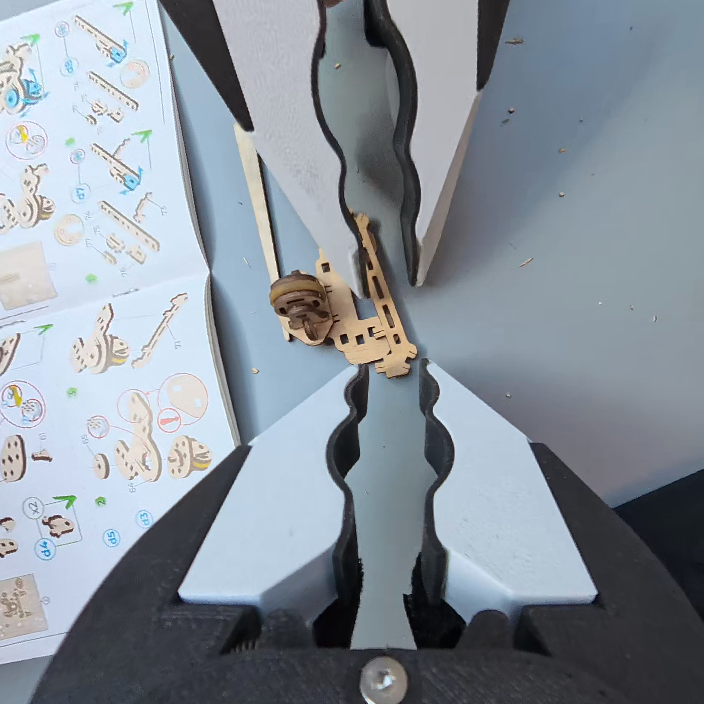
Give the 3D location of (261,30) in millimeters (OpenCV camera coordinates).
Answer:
(-21, -79, 115)

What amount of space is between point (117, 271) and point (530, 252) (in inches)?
7.32

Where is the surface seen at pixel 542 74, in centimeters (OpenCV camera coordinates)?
(8.4, -11.8, 18.2)

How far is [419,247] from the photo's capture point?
149 mm

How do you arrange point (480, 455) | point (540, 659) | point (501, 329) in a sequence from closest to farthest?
point (540, 659), point (480, 455), point (501, 329)

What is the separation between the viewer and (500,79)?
186mm

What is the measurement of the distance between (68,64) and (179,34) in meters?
0.057

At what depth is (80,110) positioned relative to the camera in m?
0.226

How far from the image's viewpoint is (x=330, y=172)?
0.436 feet

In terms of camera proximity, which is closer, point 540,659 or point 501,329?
point 540,659

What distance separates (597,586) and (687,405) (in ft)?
0.428

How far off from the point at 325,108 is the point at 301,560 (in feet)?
0.650

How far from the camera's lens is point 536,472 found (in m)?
0.080

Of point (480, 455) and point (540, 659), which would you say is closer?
point (540, 659)

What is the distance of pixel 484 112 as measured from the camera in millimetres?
185

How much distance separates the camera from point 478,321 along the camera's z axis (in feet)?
0.554

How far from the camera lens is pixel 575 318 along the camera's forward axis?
0.160 metres

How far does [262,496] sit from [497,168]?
0.549 ft

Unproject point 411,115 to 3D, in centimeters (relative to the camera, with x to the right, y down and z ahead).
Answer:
(1.9, -6.9, 12.8)

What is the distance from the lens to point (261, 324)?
19.0 cm

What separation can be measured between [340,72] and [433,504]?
0.202 metres

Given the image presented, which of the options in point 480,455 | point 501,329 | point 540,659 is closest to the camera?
point 540,659
